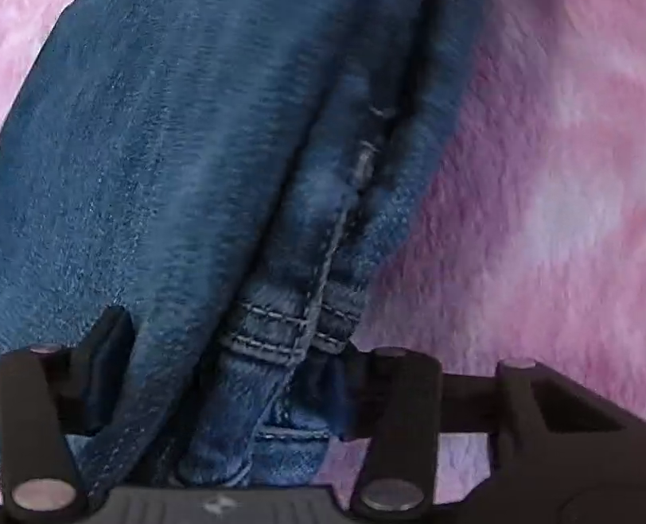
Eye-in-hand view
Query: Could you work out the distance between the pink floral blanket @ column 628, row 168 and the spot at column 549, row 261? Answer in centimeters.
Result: 3.2 centimetres
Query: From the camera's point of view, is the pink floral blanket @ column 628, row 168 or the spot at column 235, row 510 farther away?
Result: The pink floral blanket @ column 628, row 168
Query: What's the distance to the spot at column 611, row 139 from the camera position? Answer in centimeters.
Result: 14.2 centimetres
